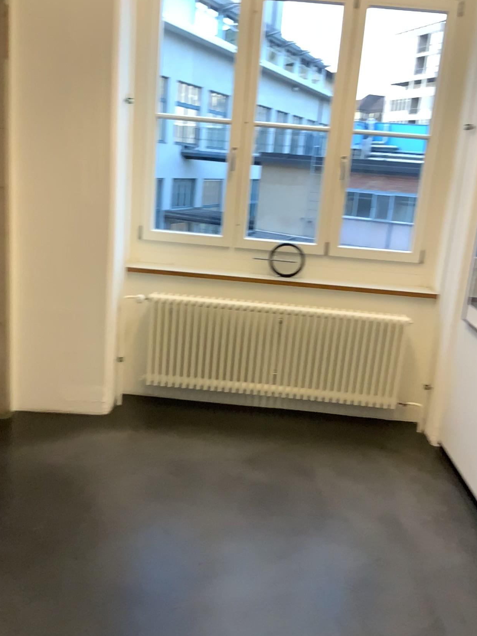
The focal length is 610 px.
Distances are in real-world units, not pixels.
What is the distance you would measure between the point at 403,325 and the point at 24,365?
2.33 metres

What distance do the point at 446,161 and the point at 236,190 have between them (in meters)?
1.33

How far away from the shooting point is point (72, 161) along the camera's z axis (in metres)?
3.40

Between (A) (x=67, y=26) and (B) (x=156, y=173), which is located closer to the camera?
(A) (x=67, y=26)

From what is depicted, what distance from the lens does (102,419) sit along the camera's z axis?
147 inches

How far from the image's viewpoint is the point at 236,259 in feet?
13.4

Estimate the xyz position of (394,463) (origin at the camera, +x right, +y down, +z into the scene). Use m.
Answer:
(0.88, 0.82, 3.47)

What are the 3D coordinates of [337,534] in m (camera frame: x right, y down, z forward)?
(0.44, 0.97, 2.77)

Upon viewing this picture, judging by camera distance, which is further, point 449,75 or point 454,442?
point 449,75

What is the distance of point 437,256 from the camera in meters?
3.80

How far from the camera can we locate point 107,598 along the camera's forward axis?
2258mm

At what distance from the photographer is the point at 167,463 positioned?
327 centimetres

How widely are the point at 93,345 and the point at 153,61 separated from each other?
1.81 meters

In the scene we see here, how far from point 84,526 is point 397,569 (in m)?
1.33

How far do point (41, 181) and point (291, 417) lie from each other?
2.10 metres

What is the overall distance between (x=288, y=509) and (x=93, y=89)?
7.92 ft

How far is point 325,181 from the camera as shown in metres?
3.87

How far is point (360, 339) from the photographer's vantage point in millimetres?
3820

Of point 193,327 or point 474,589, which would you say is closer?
point 474,589

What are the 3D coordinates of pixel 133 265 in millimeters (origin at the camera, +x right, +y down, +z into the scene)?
(-685, -346, 3974)

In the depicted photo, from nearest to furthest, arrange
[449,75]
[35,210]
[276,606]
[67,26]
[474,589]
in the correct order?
[276,606] < [474,589] < [67,26] < [35,210] < [449,75]

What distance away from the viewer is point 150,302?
12.6ft

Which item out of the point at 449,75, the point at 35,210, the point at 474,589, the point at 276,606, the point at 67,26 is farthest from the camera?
the point at 449,75
